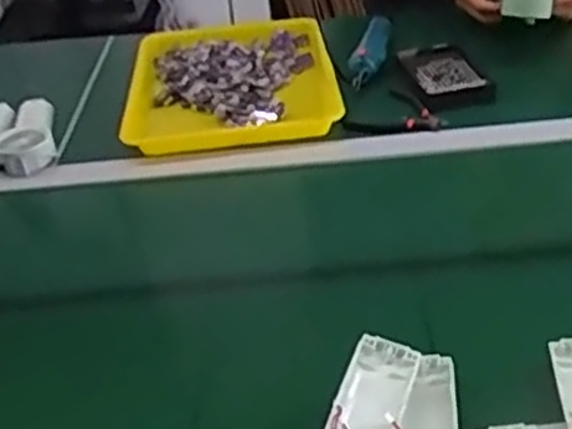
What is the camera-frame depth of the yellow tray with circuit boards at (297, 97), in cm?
100.5
